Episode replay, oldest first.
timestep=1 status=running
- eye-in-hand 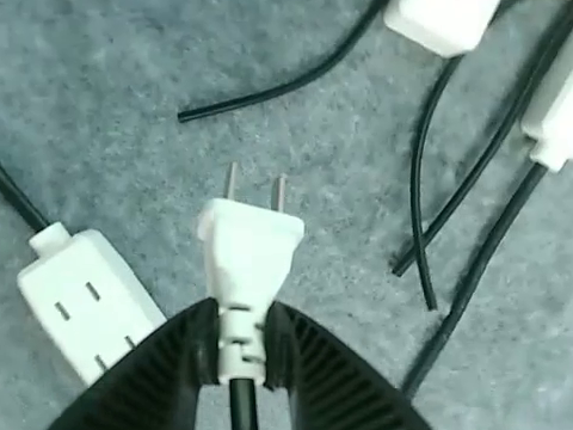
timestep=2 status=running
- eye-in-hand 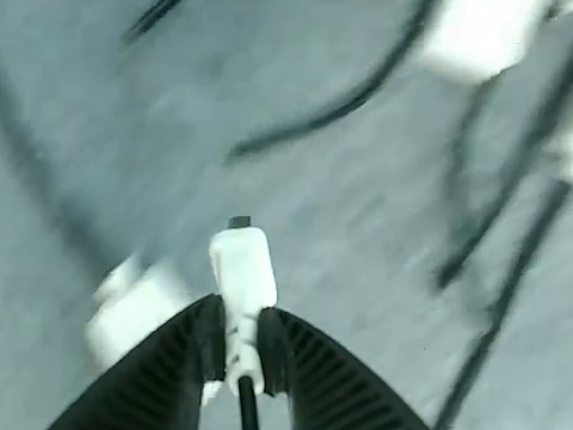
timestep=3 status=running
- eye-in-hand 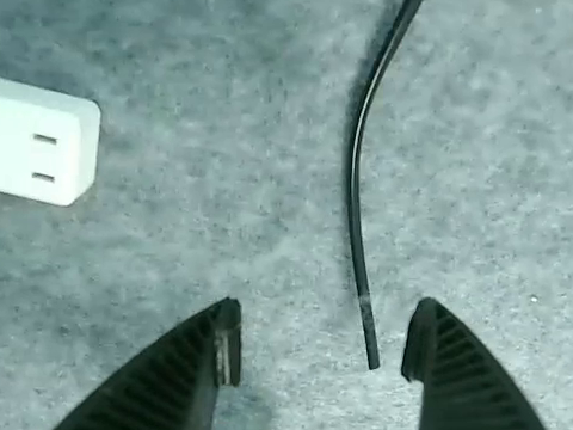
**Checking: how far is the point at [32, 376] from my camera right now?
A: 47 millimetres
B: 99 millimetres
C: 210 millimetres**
C

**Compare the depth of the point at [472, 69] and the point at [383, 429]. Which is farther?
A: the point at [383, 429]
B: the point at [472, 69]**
A

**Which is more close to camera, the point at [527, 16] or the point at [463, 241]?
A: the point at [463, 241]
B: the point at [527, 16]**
B

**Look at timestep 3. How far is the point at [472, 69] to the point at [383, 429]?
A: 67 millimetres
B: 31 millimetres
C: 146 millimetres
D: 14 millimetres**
C

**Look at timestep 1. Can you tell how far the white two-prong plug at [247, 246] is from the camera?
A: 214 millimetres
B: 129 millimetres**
B

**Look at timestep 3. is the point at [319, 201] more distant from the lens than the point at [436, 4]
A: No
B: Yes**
B

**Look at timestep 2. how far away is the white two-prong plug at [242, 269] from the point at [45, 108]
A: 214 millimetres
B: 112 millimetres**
B

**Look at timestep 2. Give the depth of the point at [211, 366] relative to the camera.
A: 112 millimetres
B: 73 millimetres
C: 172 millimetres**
A

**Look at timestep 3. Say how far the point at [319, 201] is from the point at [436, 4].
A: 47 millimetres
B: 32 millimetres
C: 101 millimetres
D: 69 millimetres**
D

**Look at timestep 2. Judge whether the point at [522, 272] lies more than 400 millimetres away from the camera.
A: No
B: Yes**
A

